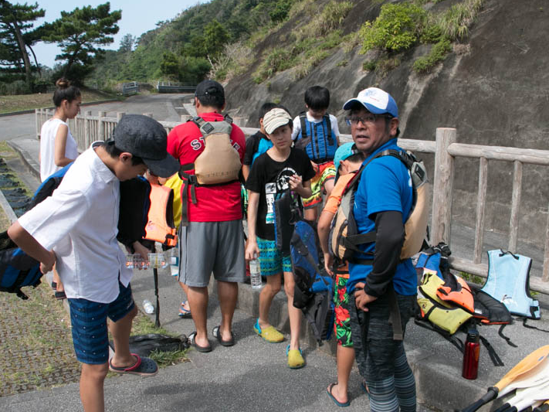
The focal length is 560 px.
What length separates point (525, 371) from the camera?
3286 millimetres

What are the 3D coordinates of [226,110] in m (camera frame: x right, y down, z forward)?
(-1.77, -3.52, 20.75)

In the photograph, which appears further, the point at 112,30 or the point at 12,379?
the point at 112,30

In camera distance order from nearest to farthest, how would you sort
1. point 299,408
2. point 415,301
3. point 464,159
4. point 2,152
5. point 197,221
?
point 415,301 → point 299,408 → point 197,221 → point 464,159 → point 2,152

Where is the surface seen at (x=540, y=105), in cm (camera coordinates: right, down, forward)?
(525, -198, 1109)

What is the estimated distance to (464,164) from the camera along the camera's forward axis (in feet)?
37.8

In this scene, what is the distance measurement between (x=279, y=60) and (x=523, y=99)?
10985 millimetres

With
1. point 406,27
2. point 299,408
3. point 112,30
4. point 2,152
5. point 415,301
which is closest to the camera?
point 415,301

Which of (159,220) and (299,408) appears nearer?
(299,408)

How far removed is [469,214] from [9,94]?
37.3 meters

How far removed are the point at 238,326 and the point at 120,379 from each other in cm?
131

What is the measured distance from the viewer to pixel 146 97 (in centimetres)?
4362

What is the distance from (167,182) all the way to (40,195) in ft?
5.98

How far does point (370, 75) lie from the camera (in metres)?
14.9

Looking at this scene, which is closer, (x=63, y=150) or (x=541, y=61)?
(x=63, y=150)

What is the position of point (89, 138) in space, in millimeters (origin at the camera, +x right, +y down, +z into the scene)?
(-3923, -1429, 11887)

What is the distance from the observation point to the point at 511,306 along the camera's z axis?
180 inches

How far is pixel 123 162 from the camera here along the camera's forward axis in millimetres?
2748

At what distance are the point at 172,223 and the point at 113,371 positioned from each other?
117 centimetres

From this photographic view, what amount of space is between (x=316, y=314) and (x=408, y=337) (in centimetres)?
76

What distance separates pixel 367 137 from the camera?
2.73m

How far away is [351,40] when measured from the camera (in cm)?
1740

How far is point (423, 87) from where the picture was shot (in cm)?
1299
